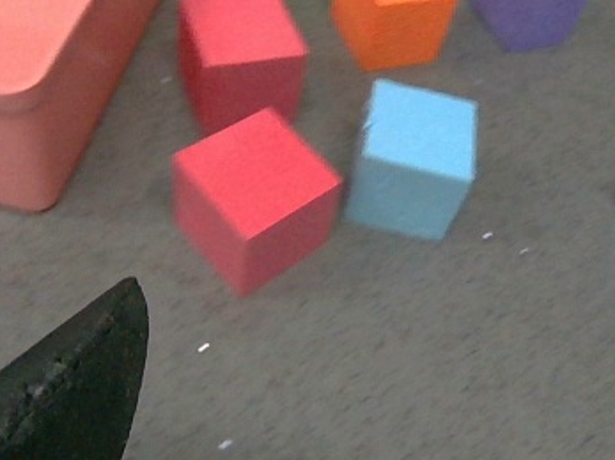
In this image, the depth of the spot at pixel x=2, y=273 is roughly 358 millimetres.
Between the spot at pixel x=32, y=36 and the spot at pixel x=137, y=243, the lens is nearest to the spot at pixel x=137, y=243.
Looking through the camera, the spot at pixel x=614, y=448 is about 354 millimetres away.
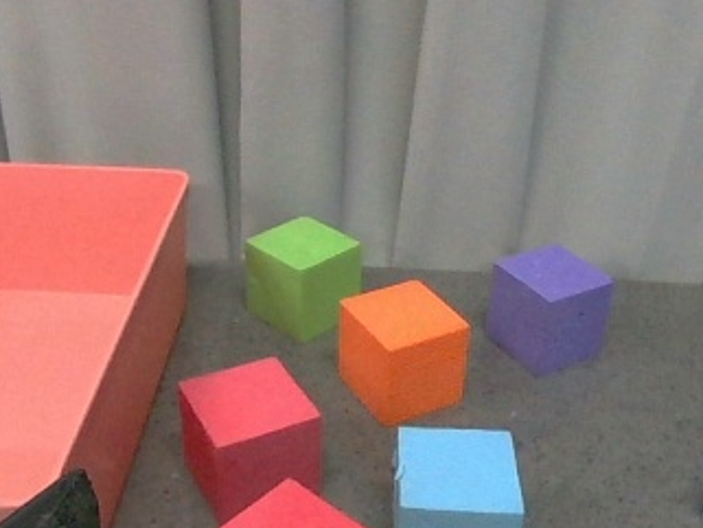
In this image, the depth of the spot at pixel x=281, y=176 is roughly 690 millimetres.
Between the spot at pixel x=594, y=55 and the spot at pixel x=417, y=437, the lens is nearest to the spot at pixel x=417, y=437.
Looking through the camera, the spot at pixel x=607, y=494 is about 500 millimetres away.
